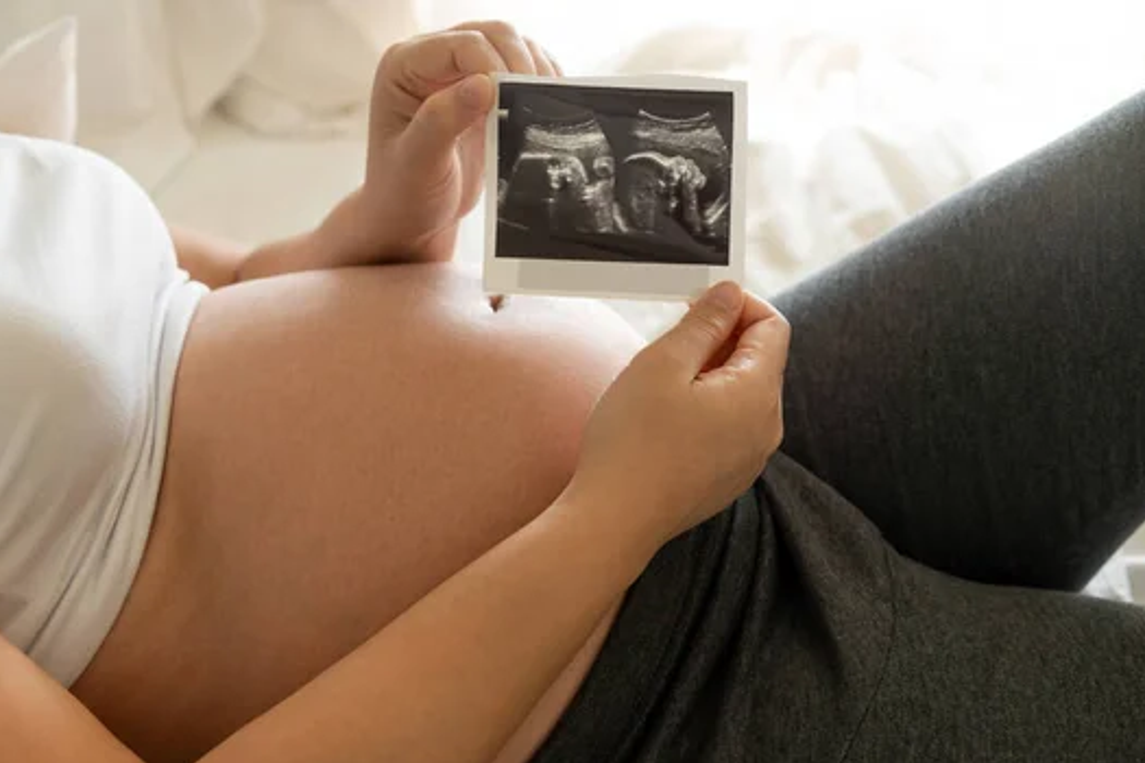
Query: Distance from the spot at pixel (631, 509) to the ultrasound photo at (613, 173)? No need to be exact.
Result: Approx. 15 cm
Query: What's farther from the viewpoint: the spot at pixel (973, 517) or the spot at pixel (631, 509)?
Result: The spot at pixel (973, 517)
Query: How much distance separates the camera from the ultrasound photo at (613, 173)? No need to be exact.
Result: Approx. 75 cm
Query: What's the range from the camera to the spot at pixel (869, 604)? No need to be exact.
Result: Approx. 75 cm
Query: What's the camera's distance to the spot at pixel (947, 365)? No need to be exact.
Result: Approx. 80 cm
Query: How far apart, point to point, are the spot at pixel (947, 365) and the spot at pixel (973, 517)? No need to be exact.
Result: Approx. 7 cm
